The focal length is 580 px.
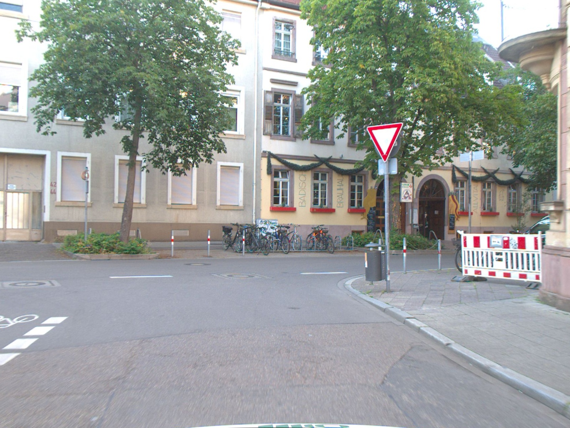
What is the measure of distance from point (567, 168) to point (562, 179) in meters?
0.21

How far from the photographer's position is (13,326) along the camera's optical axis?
7.86 m

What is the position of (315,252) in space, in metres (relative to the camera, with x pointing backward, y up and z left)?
(-25.33, -1.62, -1.34)

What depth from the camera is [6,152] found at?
24.1 metres

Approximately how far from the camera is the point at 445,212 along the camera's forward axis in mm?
36320

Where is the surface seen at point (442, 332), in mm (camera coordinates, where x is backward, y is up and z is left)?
(-7935, -1546, -2154)

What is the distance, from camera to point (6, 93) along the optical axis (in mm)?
27112

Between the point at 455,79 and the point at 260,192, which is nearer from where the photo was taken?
the point at 455,79

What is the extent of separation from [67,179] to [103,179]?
1.57m

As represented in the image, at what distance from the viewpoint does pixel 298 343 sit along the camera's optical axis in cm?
694

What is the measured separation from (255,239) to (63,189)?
8991 millimetres

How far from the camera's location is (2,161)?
24.6 m

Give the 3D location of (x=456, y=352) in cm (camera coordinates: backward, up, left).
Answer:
(-708, -161, -210)

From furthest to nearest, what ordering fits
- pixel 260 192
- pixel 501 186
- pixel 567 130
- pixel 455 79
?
pixel 501 186 → pixel 260 192 → pixel 455 79 → pixel 567 130

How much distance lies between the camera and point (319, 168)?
3158 centimetres

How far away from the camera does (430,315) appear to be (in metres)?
9.21

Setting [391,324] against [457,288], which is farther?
[457,288]

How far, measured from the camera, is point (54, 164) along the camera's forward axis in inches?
986

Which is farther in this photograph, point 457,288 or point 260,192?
point 260,192

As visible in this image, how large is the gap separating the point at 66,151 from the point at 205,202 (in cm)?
686

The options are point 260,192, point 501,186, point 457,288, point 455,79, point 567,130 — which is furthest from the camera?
point 501,186

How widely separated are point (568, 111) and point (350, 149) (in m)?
23.3

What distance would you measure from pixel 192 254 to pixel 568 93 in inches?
624
